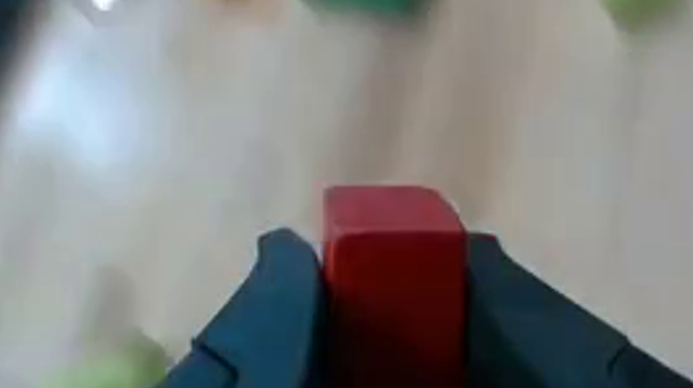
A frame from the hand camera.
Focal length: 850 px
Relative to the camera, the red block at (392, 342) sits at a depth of 89 millimetres.
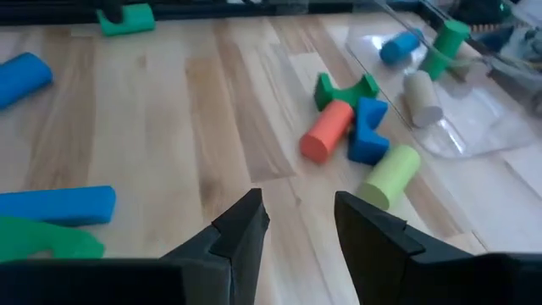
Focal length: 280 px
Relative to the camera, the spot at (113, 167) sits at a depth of 234 millimetres.
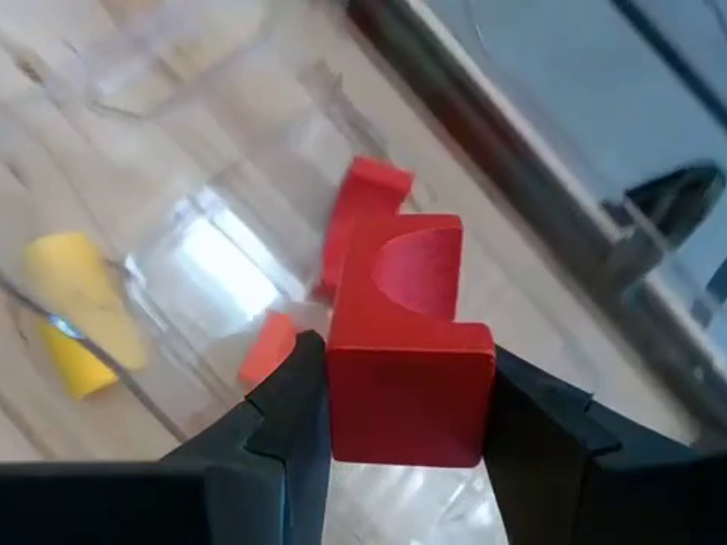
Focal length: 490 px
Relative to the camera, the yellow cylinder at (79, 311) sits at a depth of 186 millimetres.
